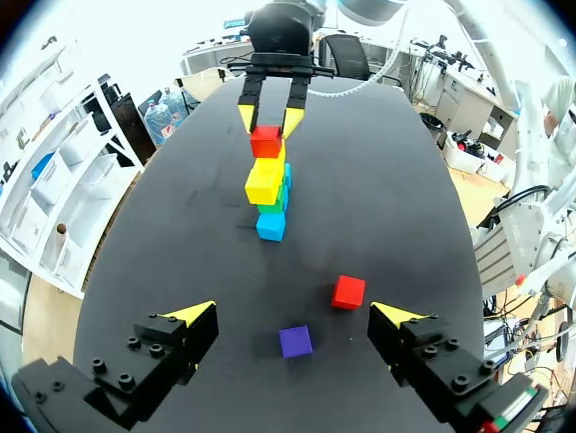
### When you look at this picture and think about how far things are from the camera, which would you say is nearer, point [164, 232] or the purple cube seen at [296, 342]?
purple cube seen at [296, 342]

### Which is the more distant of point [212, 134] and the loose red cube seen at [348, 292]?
point [212, 134]

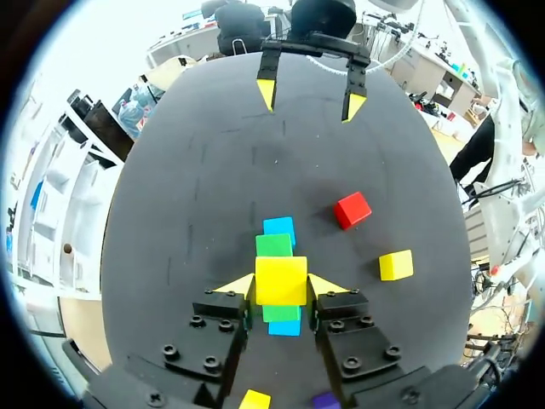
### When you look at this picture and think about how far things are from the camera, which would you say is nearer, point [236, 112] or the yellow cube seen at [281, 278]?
yellow cube seen at [281, 278]

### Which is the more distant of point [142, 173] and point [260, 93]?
point [260, 93]

